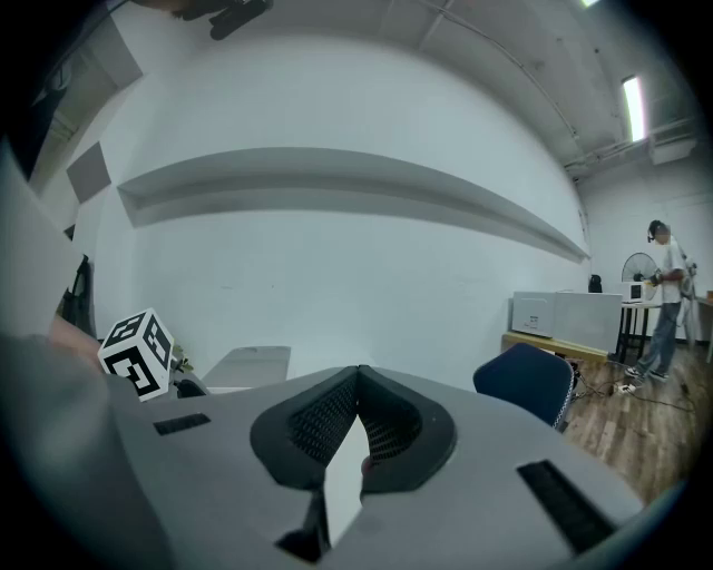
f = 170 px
1. What's the as-the-crow-flies distance from the surface at 251,163 to the surface at 233,153?
About 3.0 inches
2. Determine whether the surface at 233,153 is positioned at a distance of less than 7 inches from the camera. True or false?
False
3. depth of the surface at 371,217
About 25.3 inches
4. How far would I have to move to get from the surface at 282,265 to the surface at 326,285 in a straight line?
About 6.9 inches
5. How far is the surface at 208,265 from where the picture was taken?
About 19.6 inches
6. i need the depth for the surface at 326,285
About 23.6 inches
